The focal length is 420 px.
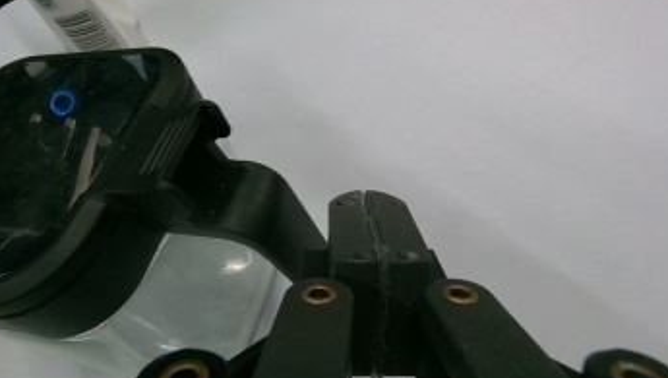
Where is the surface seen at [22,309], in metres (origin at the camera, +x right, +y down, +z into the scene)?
(-0.058, 0.022, 0.077)

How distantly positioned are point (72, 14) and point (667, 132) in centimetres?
29.8

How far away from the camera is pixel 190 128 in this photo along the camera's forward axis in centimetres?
9.1

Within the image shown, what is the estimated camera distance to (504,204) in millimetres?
159

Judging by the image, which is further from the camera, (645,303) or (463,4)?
(463,4)

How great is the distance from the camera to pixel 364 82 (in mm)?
220

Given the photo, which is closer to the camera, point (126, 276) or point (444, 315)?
point (444, 315)

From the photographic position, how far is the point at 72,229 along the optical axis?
80 millimetres

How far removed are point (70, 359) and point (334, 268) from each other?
141mm

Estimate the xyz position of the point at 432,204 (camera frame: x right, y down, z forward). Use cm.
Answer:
(3.9, 0.6, 16.6)

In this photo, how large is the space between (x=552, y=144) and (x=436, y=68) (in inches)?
2.80

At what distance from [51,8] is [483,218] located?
25.8 cm

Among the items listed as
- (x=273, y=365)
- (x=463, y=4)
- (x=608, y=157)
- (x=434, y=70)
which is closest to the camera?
(x=273, y=365)

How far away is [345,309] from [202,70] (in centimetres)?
23.2

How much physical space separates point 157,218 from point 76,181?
0.063 feet

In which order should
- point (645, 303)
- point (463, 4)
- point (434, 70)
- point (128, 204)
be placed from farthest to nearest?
point (463, 4), point (434, 70), point (645, 303), point (128, 204)

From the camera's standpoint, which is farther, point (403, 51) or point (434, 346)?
point (403, 51)

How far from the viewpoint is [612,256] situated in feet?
0.453

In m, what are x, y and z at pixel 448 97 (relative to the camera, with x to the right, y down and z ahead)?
(0.054, -0.043, 0.200)

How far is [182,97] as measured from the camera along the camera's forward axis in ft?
0.328

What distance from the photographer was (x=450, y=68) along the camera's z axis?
212 mm

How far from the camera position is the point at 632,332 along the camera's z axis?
0.405 ft

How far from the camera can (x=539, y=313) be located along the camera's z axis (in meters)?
0.133
